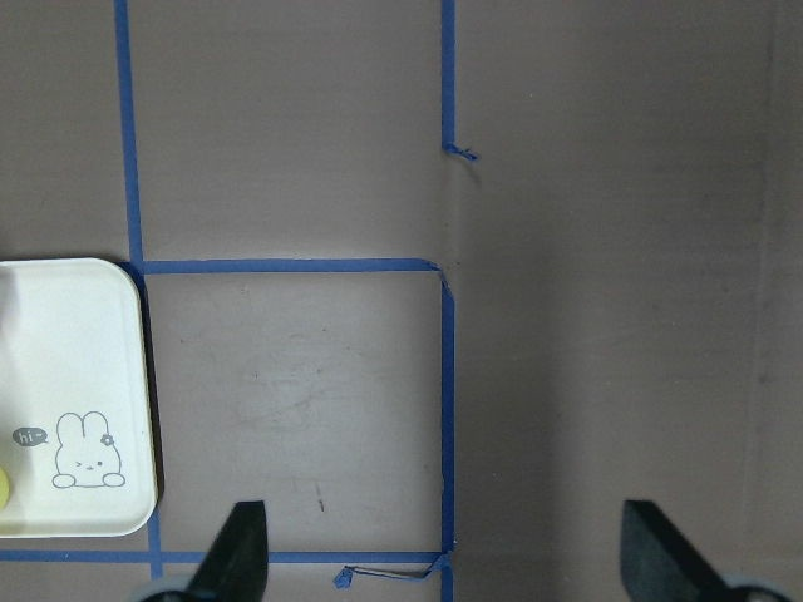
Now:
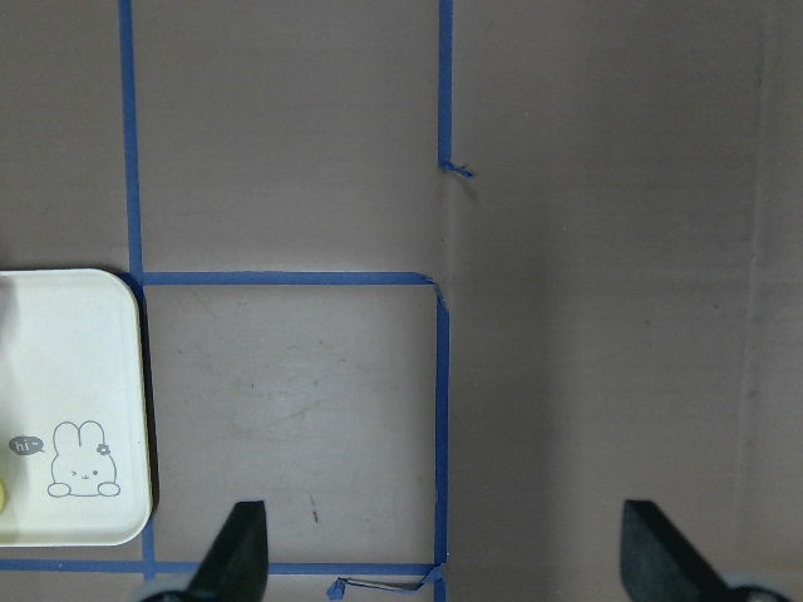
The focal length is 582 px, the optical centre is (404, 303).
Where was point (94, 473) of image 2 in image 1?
[99, 464]
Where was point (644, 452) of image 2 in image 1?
[652, 438]
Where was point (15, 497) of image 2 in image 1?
[20, 488]
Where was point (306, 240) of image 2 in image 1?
[308, 226]
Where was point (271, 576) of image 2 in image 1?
[278, 567]
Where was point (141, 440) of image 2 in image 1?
[144, 431]
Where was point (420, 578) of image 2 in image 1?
[428, 566]
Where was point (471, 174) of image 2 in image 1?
[475, 158]
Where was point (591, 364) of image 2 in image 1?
[599, 350]
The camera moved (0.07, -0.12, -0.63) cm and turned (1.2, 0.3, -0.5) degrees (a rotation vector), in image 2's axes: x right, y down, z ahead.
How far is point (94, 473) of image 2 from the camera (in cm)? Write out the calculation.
Same point in image 1: (99, 464)
Lens distortion: small
Without the rotation = (99, 464) rotated by (-1.2, -0.3, 0.5) degrees = (92, 475)
Shift in x = 92 − 94 = -2 px, too small to triangulate
Depth by eye ≈ 47.2 cm
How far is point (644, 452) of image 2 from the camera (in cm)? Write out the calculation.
Same point in image 1: (652, 438)
Lens distortion: small
Without the rotation = (652, 438) rotated by (-1.2, -0.3, 0.5) degrees = (648, 453)
Shift in x = 648 − 644 = 4 px, too small to triangulate
Depth by eye ≈ 46.5 cm
